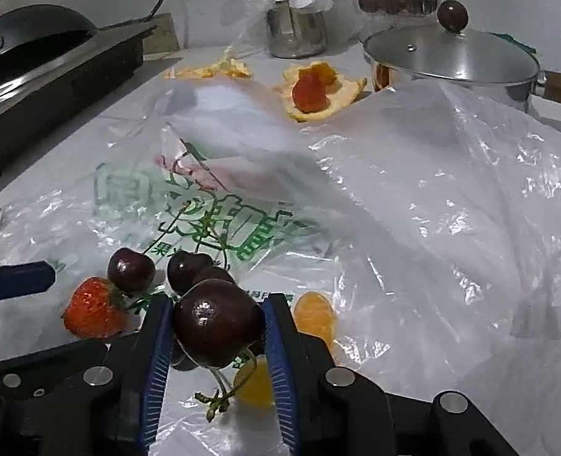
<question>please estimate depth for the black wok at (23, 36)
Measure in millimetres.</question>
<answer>433 mm</answer>
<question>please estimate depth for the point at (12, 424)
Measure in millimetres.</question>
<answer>58 mm</answer>
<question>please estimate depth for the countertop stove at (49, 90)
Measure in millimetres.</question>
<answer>375 mm</answer>
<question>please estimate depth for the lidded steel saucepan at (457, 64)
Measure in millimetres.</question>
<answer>272 mm</answer>
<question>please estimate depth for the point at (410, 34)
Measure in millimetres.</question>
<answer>310 mm</answer>
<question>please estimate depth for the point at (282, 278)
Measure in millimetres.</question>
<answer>215 mm</answer>
